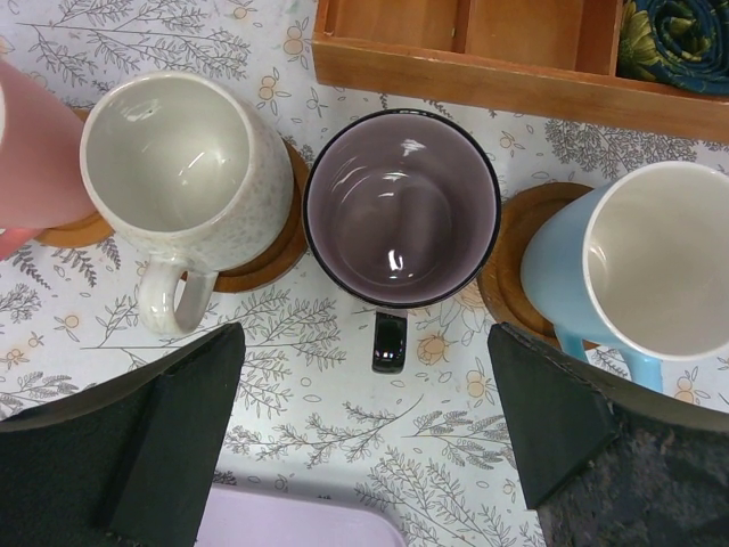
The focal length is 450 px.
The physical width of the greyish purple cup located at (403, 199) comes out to three inches.
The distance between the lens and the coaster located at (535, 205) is eleven inches.
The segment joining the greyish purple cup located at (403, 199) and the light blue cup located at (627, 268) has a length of five inches.
